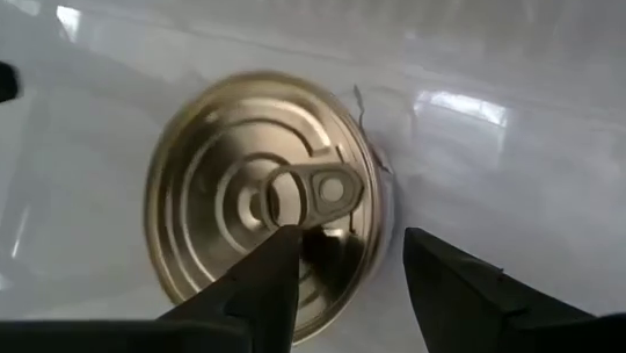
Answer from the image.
The point at (x=348, y=332) appears at a camera distance of 5.7 inches.
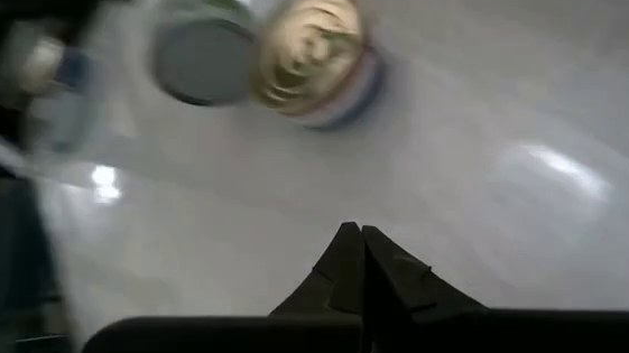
The point at (x=201, y=267) appears at a camera distance of 11.3 inches.
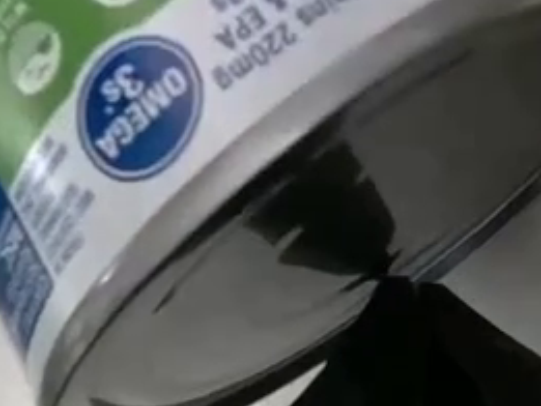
The point at (x=65, y=112) appears at a camera distance of 2.7 inches.
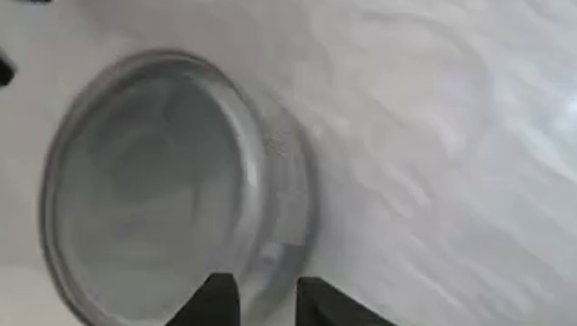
The point at (x=250, y=24) appears at a camera distance of 7.8 inches.
